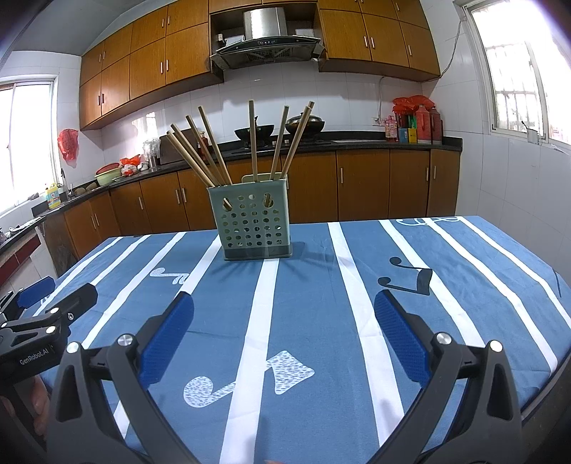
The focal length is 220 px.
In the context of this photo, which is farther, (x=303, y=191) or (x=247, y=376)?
(x=303, y=191)

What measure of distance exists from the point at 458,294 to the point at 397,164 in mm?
1424

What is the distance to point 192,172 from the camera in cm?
141.0

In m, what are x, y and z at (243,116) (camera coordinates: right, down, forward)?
(-0.367, -1.053, 1.761)

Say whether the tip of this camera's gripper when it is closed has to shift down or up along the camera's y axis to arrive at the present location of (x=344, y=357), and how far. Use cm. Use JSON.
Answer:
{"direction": "down", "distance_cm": 9.3}

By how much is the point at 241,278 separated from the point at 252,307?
2.88 inches

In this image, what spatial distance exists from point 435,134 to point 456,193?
0.56m

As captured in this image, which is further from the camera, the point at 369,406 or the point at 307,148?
the point at 307,148

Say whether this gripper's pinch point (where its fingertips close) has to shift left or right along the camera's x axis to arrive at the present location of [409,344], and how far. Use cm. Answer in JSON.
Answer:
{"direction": "right", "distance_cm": 5.0}

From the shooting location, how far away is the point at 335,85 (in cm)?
164.4

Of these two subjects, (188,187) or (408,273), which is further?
(188,187)

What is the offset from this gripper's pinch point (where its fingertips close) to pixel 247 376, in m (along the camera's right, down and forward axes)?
(-0.039, 0.108, 0.054)

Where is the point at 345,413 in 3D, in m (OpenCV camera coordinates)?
(0.053, 0.158, 0.137)

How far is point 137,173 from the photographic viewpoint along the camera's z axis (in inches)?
66.35

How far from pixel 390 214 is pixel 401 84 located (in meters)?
1.39

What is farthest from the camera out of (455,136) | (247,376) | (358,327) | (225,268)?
(455,136)

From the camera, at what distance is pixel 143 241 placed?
20.42 inches

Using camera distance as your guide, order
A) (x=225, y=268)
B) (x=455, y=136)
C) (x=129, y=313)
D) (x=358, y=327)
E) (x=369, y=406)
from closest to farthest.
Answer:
(x=369, y=406) < (x=358, y=327) < (x=129, y=313) < (x=225, y=268) < (x=455, y=136)

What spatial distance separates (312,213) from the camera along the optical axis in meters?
1.56

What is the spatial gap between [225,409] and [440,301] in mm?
293

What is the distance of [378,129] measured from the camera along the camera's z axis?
5.897ft

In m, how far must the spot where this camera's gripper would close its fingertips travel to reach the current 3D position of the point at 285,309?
0.16

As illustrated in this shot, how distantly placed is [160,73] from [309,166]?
149.9 centimetres

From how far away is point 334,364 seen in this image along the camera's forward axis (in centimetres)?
18.8

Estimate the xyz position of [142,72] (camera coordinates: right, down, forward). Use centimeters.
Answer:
(-123.1, -138.5, 120.3)

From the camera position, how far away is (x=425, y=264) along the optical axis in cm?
32.2

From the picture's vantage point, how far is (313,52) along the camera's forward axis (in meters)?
1.36
